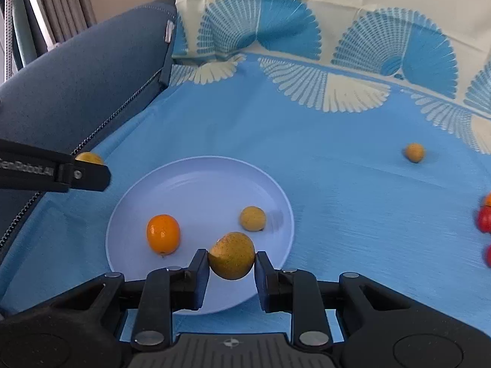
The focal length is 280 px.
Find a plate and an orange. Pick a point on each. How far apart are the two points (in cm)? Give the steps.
Plate: pixel (205, 193), depth ≈ 32.3 cm
Orange: pixel (163, 233), depth ≈ 26.3 cm
Difference in the image plane ≈ 5.2 cm
Depth difference = 32.3 - 26.3 = 6.0 cm
Total distance = sqrt(difference in the image plane^2 + depth difference^2) = sqrt(5.2^2 + 6.0^2) = 7.9 cm
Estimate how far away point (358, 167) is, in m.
0.337
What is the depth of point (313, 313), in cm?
6.9
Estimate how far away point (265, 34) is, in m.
0.483
